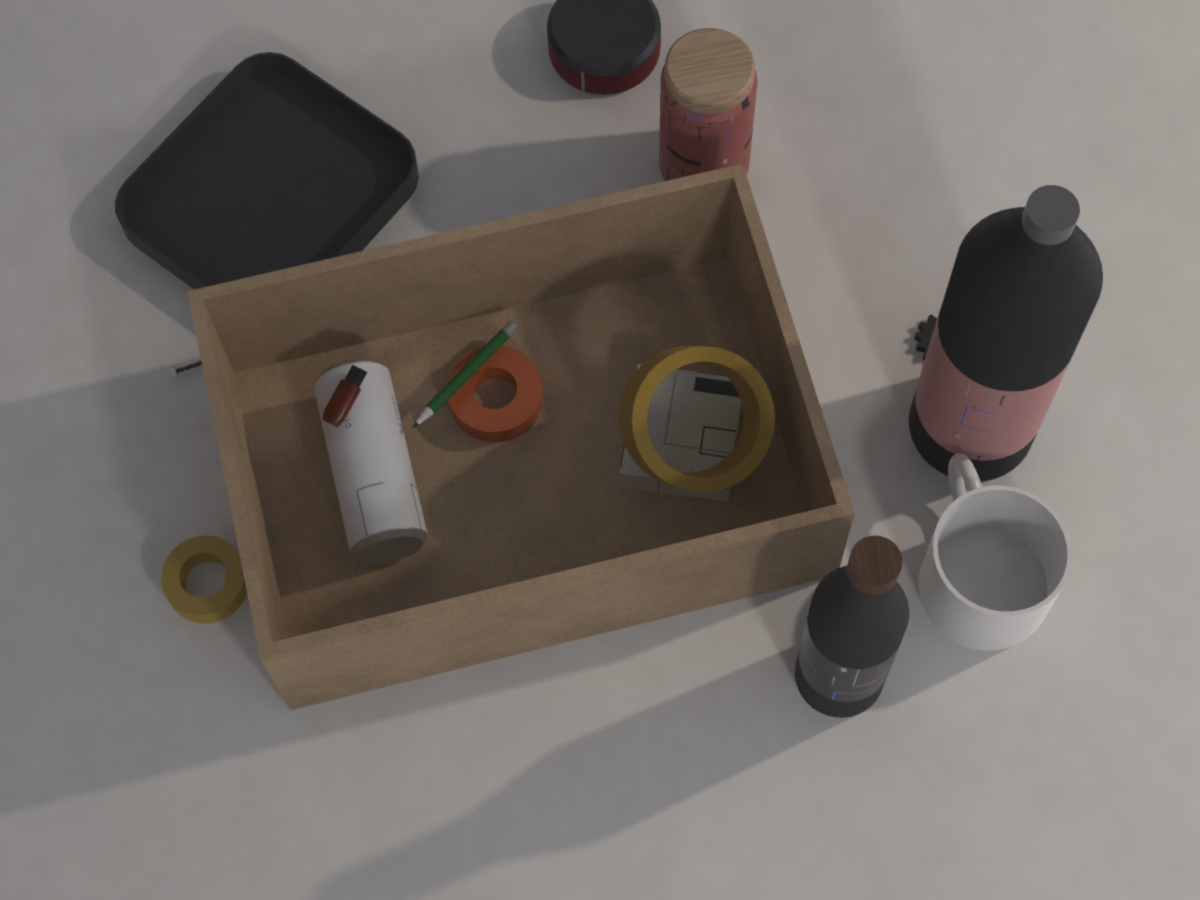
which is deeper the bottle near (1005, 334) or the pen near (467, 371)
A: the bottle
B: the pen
B
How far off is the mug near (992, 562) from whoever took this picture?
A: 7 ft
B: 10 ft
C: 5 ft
C
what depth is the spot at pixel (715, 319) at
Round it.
5 ft.
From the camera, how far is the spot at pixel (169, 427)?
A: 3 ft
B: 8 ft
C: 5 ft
C
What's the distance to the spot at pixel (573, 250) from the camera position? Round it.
5 ft.
